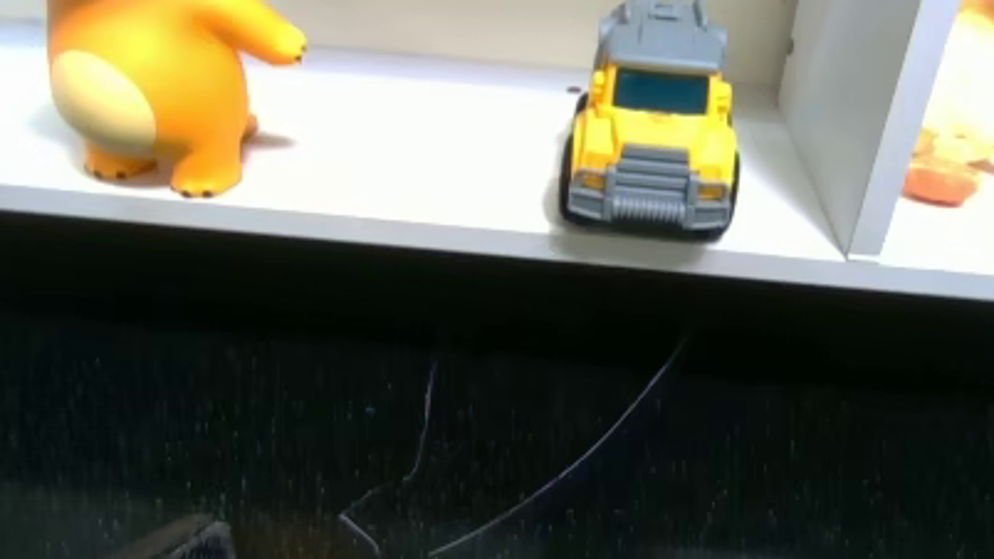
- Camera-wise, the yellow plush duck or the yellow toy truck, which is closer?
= yellow toy truck
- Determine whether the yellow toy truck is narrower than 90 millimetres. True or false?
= true
